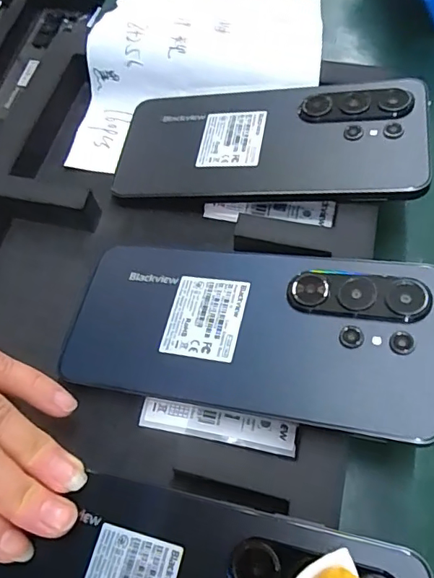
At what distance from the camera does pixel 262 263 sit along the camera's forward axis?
9.24 inches

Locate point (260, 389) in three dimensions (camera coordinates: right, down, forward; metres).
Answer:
(0.018, 0.042, 0.206)

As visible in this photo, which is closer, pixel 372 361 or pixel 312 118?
pixel 372 361

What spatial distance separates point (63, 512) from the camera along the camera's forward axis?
195mm

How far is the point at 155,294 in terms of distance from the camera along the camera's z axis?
0.803 feet

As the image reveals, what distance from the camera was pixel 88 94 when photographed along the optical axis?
327mm

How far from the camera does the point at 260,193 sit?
25.6 cm

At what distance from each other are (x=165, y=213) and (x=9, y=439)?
14.2cm

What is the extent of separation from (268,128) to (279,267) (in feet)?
0.29

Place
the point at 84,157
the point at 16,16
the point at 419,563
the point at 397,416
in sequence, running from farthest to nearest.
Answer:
the point at 16,16
the point at 84,157
the point at 397,416
the point at 419,563

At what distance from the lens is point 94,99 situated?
321mm

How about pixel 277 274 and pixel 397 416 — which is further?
pixel 277 274

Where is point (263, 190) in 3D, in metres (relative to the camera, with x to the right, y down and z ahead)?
(0.024, -0.051, 0.255)

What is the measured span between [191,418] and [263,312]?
0.06 meters

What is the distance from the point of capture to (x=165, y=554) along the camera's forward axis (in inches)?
7.26

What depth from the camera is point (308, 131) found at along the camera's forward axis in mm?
266

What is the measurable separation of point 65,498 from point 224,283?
0.11 meters

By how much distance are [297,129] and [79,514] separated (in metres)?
0.22

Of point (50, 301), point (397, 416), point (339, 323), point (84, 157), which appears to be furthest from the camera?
point (84, 157)

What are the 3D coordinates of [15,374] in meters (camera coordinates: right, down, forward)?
(-0.088, 0.038, 0.216)

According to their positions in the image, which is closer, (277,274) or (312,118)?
(277,274)

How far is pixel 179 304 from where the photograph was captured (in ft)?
0.77
